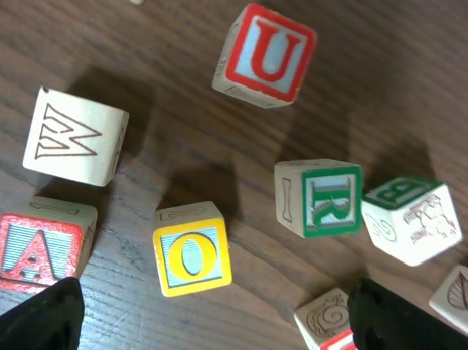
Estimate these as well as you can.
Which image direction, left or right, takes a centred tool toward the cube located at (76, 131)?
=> left
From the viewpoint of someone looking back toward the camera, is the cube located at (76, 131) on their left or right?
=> right
